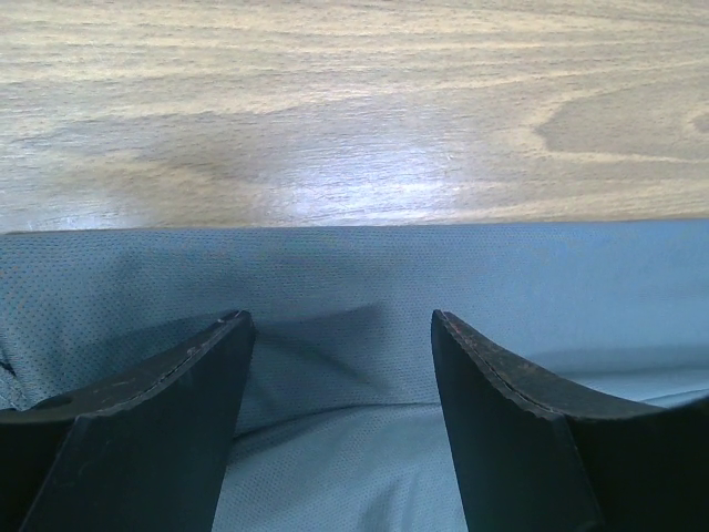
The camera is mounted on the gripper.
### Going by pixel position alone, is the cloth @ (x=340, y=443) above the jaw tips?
No.

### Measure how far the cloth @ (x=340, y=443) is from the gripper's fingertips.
I estimate 54 millimeters.

